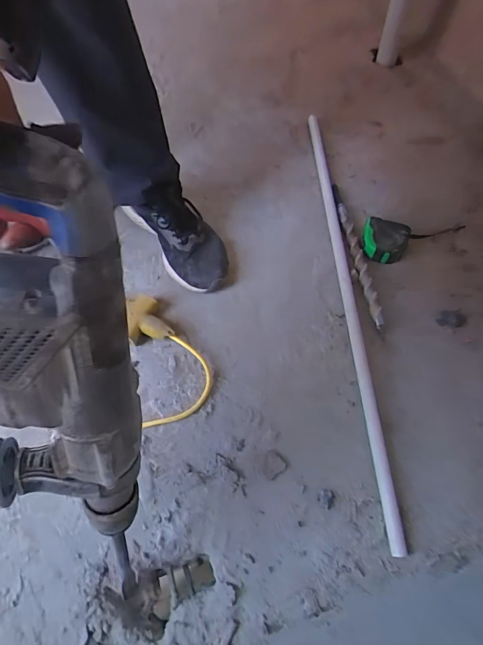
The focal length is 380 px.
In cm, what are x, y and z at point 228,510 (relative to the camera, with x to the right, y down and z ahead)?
(-1.9, 26.7, 54.6)

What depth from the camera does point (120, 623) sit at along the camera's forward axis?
19.46 inches

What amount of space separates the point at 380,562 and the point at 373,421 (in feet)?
0.604

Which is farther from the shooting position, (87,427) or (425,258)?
(425,258)

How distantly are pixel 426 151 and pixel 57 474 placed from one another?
0.946 m

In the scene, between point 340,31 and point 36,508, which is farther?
point 340,31

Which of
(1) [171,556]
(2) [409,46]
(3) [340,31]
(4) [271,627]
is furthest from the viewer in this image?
(3) [340,31]

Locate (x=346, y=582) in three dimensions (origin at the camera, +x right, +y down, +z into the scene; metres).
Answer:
(0.137, 0.338, 0.499)

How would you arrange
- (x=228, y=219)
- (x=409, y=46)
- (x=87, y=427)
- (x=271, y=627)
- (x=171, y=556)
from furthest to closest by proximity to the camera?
(x=409, y=46) > (x=228, y=219) > (x=171, y=556) > (x=271, y=627) > (x=87, y=427)

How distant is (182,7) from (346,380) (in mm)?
1164

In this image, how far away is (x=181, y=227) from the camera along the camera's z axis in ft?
2.204

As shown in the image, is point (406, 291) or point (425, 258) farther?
point (406, 291)

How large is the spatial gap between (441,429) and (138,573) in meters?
0.687

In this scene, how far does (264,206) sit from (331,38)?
27.02 inches

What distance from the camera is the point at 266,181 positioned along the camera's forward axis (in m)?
0.824

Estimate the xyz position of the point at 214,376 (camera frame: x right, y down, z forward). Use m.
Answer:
(-0.045, 0.088, 0.632)

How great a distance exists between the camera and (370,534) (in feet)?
1.723

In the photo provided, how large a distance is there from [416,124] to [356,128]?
154 millimetres

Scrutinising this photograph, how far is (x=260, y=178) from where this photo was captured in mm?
832

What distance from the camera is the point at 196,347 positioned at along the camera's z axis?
0.659 m

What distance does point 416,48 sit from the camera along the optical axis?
0.943 m

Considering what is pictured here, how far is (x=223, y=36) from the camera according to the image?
3.606 ft

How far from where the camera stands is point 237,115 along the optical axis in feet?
3.072
